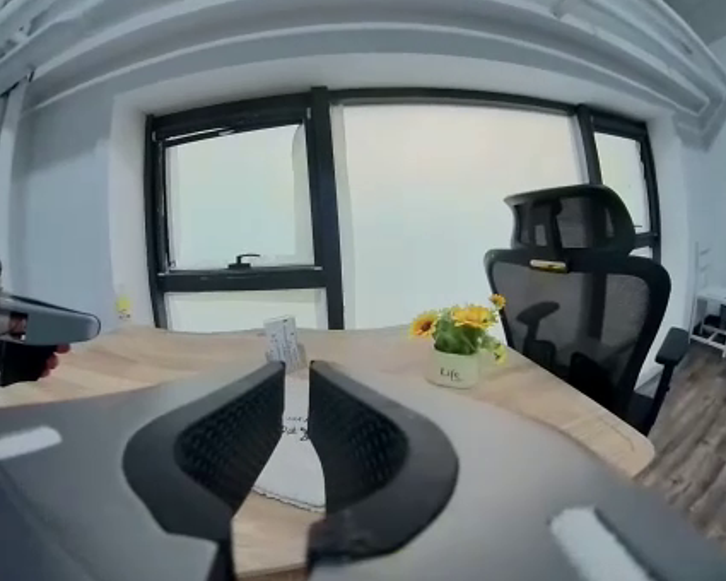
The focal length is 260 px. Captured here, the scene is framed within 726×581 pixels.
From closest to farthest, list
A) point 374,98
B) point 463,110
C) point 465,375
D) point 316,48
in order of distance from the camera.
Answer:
point 465,375 < point 316,48 < point 374,98 < point 463,110

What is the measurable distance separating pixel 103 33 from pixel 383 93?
1292mm

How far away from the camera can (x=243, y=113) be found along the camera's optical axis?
924 mm

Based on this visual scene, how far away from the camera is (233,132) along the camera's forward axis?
0.953 meters

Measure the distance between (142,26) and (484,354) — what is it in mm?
1601

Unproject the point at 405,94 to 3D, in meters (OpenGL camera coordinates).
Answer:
(0.254, 0.916, -1.038)

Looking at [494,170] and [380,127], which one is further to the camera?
[494,170]

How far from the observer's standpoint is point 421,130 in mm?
1135

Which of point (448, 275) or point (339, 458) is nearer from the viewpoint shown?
point (339, 458)

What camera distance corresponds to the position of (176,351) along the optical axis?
2.259 ft

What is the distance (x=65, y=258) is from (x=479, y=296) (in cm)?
203.9

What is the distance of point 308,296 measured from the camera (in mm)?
1218

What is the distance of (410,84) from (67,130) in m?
1.739

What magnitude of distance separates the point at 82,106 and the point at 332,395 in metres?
1.587

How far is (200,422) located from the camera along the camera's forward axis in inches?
2.43

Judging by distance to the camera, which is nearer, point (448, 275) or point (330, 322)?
point (330, 322)

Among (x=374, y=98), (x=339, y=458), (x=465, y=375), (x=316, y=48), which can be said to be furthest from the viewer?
(x=374, y=98)

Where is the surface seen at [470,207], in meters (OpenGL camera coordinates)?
(0.554, 0.393, -1.254)

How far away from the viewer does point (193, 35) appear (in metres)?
0.577

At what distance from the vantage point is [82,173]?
0.621m

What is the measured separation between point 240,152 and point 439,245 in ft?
3.565

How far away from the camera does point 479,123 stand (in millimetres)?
1173

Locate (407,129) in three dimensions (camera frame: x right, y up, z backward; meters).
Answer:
(0.252, 0.770, -1.123)
